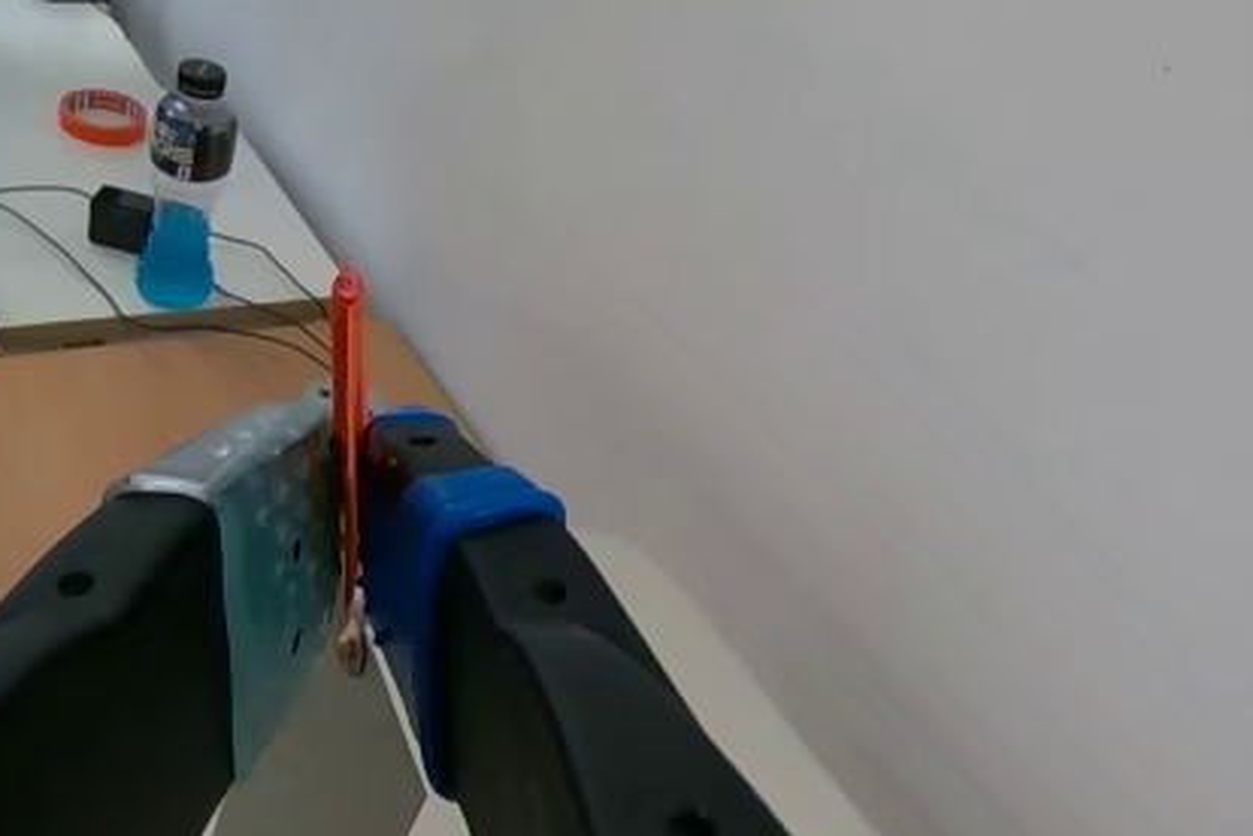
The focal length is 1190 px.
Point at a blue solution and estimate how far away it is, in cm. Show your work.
Location: (174, 271)
Edge pixels: (175, 204), (175, 307)
Size in the image = 307 − 204 = 103 px
Real size ≈ 9.3 cm
Distance = focal length × real size ÷ size in the image = 1190 × 9.3 ÷ 103 = 107.4 cm
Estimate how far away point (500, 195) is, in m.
0.985
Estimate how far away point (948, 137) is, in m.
0.643
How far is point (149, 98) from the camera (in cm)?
134.6
